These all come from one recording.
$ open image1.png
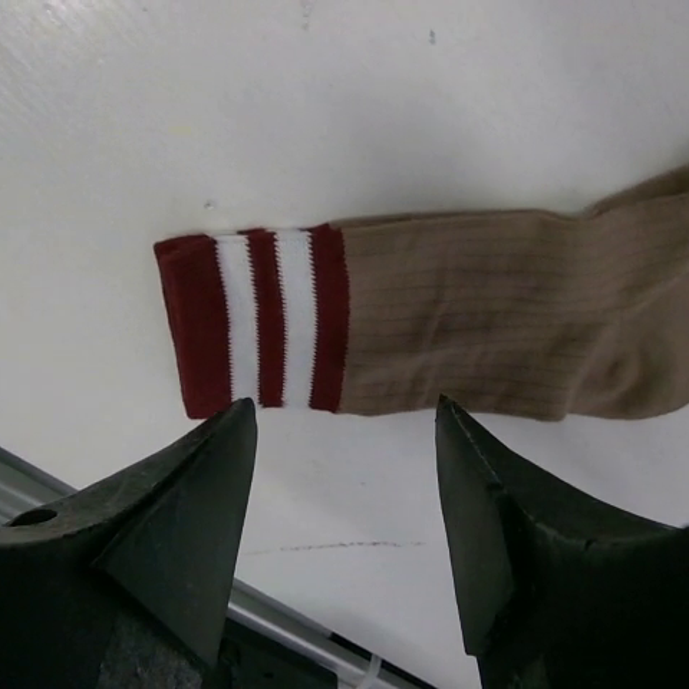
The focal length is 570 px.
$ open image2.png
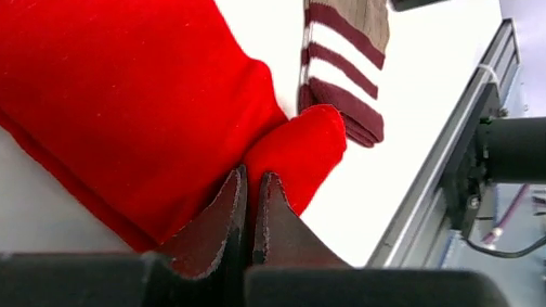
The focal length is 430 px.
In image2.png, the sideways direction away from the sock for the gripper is right.
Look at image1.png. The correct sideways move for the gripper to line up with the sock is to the right.
